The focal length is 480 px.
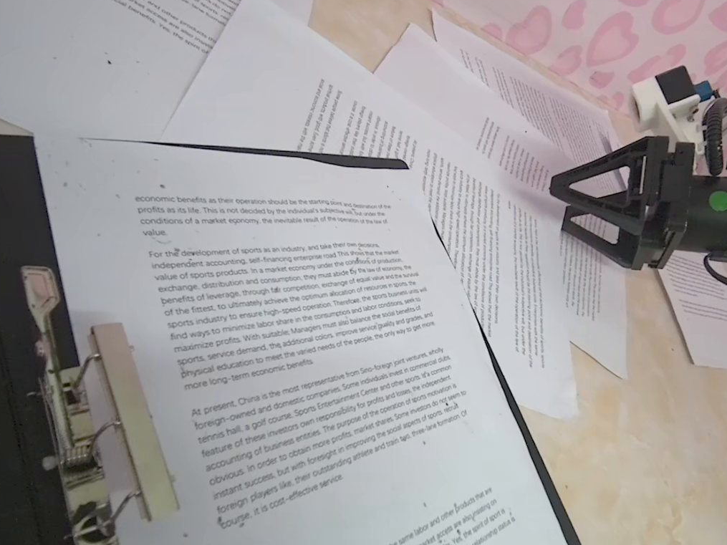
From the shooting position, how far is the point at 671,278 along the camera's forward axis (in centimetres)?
49.9

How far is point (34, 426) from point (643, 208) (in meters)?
0.350

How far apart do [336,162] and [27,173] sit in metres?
0.154

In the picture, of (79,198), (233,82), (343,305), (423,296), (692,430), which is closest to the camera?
(79,198)

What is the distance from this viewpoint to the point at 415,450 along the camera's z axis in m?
0.249

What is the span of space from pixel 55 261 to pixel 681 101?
41.7 cm

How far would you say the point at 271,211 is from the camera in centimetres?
28.4

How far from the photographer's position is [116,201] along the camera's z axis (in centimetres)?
24.8

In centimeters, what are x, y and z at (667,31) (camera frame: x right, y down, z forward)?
(41.3, -30.7, 60.6)

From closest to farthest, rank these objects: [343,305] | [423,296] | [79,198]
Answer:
[79,198] → [343,305] → [423,296]

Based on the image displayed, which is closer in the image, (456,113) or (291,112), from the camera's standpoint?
(291,112)

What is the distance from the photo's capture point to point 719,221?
1.041 ft

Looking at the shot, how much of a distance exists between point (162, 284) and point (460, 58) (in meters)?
0.375

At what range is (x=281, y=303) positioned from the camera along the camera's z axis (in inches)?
10.19

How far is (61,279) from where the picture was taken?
0.221m

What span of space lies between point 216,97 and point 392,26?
20.8 centimetres

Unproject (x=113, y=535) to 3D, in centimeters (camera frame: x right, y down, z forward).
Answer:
(-8.4, 8.6, 18.2)

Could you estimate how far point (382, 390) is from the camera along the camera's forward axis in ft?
0.848

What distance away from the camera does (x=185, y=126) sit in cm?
29.0

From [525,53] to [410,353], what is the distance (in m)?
0.497

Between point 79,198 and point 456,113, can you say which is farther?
point 456,113

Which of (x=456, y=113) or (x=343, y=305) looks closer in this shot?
(x=343, y=305)

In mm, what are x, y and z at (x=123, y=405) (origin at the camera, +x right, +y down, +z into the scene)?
(-80, 44, 185)
